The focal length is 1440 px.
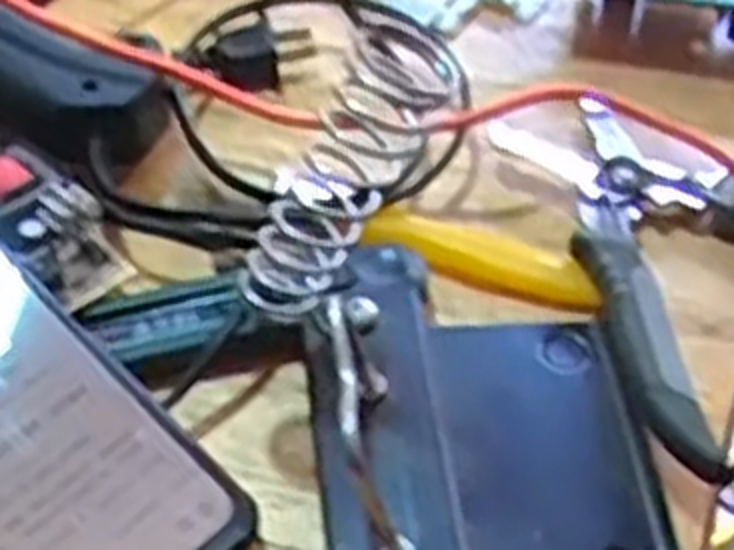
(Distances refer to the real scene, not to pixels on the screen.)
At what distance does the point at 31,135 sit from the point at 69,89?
0.079ft

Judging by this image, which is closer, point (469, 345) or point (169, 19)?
point (469, 345)

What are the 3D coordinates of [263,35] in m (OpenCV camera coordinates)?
(-0.039, -0.091, 0.545)

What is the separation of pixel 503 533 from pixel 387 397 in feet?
0.17

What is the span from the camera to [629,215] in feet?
1.59

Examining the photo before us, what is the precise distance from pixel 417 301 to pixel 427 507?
2.99 inches

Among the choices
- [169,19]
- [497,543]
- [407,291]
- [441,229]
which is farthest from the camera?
[169,19]

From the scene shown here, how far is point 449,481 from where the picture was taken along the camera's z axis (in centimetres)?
41.3

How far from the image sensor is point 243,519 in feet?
1.34

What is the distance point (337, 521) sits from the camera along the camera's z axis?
1.289ft

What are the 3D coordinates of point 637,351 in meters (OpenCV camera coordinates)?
(0.082, 0.023, 0.436)

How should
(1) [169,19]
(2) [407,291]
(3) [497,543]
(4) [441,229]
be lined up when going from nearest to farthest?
(3) [497,543] < (2) [407,291] < (4) [441,229] < (1) [169,19]

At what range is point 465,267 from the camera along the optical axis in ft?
1.59

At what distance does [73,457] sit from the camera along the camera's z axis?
0.41 metres

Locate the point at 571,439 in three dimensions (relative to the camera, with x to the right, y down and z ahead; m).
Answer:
(0.062, 0.050, 0.433)

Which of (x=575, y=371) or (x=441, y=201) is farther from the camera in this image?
(x=441, y=201)

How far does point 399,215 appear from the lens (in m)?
0.49

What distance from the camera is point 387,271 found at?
457 millimetres

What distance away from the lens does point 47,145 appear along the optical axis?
50.5 cm

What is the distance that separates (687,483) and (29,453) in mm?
189

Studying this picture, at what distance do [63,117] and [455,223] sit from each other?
5.49 inches

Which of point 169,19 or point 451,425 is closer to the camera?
point 451,425

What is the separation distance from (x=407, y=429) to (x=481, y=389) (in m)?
0.04
